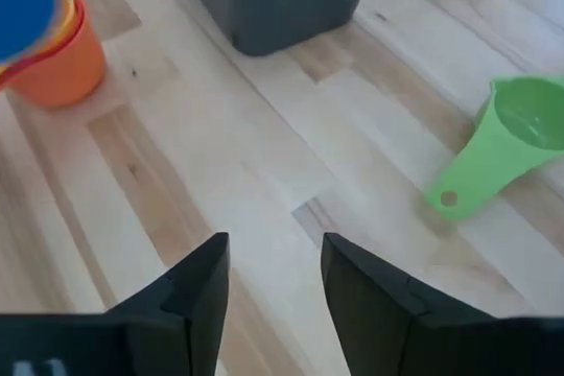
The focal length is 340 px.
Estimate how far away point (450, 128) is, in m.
0.27
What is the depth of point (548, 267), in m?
0.22
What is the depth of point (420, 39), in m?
0.30
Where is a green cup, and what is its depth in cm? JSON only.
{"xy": [534, 134], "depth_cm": 25.3}
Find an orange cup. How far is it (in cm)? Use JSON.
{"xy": [60, 79], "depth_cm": 24.6}
